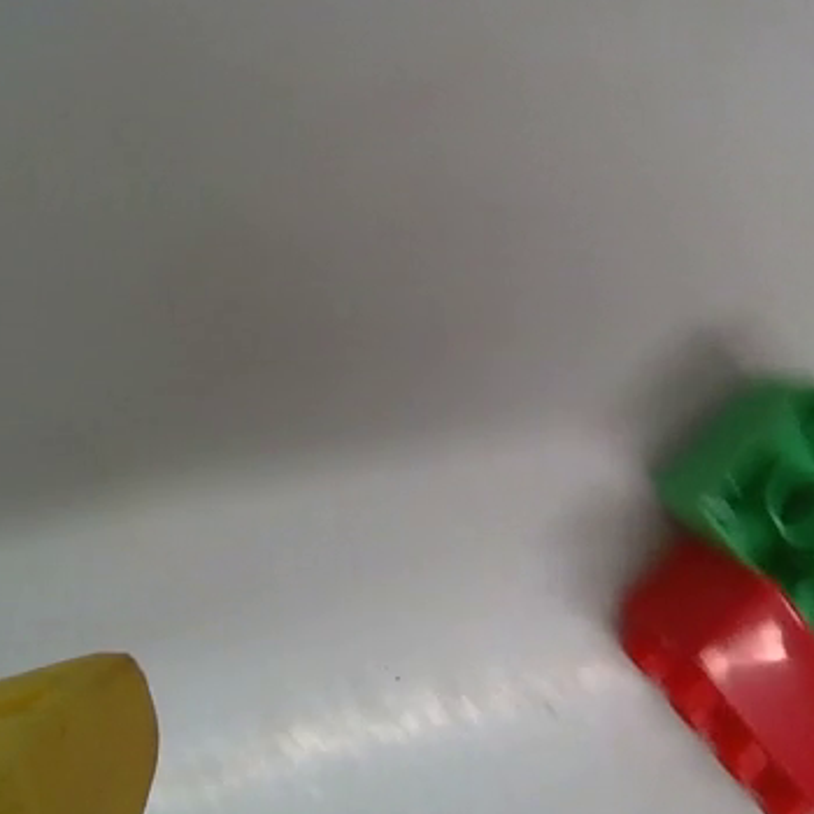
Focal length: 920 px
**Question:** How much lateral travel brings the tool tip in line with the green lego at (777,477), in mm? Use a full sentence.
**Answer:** Relative to the jaws, the side-to-side position of the green lego at (777,477) is 43 mm to the right.

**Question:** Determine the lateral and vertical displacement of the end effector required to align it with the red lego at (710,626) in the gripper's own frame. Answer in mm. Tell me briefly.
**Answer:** Shift 30 mm to the right and 34 mm down.

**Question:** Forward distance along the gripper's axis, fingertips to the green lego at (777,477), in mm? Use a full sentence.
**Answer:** Only counting the approach direction, the green lego at (777,477) is forward of the fingertip plane by 68 mm.

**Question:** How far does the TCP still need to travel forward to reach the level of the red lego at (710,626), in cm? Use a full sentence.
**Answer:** Along the gripper's pointing direction, the red lego at (710,626) lies ahead of the fingertips by 4.9 cm.

